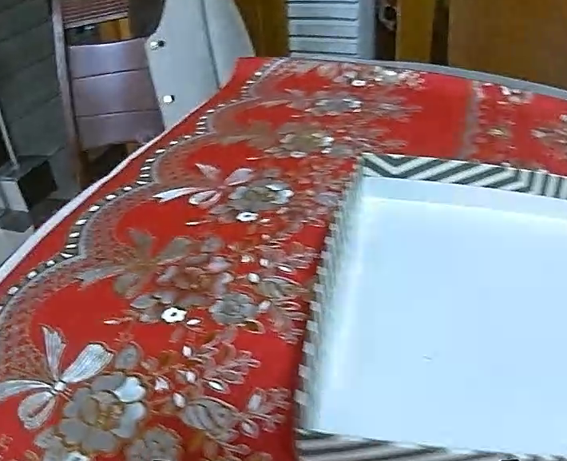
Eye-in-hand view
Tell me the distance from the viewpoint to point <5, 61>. 1969 mm
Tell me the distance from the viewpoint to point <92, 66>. 1034 mm
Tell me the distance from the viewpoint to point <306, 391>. 182 mm
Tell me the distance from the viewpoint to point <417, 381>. 222 mm
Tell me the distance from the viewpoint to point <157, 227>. 359 mm
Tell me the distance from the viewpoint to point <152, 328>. 272 mm
